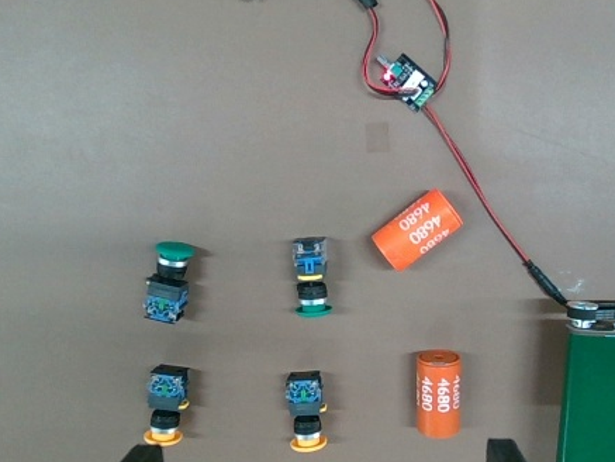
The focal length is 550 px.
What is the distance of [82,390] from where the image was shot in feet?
2.017

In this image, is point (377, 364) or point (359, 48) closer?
point (359, 48)

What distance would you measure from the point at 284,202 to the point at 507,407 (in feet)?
1.069

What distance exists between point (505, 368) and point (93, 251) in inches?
17.91

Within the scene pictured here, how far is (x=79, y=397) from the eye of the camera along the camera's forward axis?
0.616 metres

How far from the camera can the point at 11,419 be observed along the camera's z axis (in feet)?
2.056

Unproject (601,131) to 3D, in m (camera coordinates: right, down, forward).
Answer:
(0.297, -0.101, 0.524)

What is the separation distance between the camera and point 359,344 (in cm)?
57.9

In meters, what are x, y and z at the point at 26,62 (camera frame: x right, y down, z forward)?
(-0.281, -0.168, 0.581)

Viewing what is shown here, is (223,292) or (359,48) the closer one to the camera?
(359,48)

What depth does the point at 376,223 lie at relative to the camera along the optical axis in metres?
0.562

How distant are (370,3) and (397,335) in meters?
0.337

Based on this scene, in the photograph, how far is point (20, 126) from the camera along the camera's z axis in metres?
0.589

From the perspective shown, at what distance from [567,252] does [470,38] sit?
23.9 centimetres

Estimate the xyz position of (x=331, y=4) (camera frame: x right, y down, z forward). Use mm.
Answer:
(24, -222, 541)

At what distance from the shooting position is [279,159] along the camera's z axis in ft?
1.851

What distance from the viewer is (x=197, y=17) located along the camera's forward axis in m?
0.557

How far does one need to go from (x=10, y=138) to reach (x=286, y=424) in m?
0.414

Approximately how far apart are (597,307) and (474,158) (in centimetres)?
18.7

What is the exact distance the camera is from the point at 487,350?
0.563 metres

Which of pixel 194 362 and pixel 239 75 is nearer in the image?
pixel 239 75
